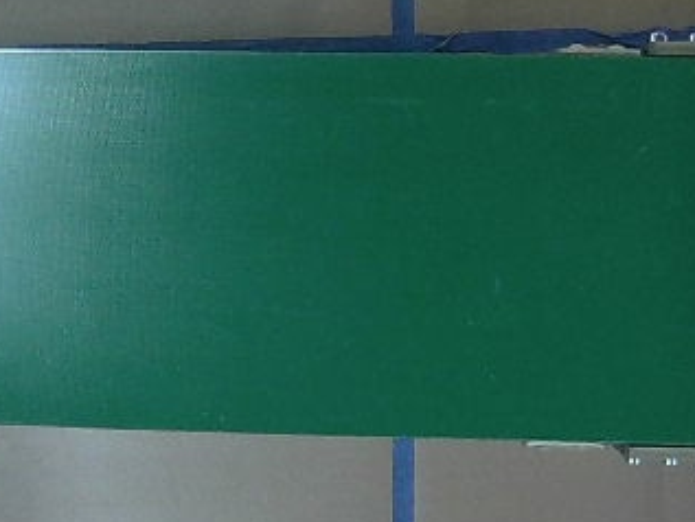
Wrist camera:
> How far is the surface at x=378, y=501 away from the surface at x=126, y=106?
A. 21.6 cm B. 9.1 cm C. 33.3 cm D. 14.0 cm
A. 21.6 cm
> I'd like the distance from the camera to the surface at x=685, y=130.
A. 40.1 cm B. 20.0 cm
A. 40.1 cm
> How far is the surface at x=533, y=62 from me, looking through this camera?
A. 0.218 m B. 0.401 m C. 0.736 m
B. 0.401 m
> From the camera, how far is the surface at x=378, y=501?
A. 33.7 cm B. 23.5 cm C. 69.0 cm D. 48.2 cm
D. 48.2 cm
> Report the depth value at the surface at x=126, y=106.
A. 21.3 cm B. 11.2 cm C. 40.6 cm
C. 40.6 cm
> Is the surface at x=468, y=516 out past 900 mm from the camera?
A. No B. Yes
A. No
